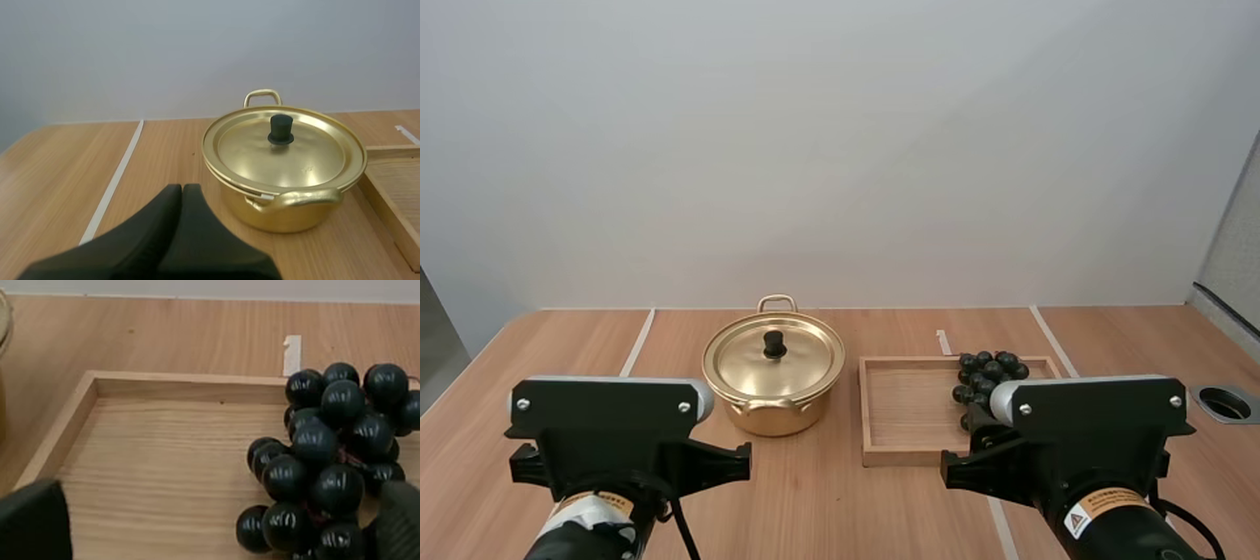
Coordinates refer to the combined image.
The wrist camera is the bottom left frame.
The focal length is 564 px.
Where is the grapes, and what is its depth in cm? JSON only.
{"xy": [330, 470], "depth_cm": 23.3}
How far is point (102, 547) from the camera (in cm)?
26.2
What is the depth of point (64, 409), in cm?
32.5
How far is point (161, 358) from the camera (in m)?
0.414
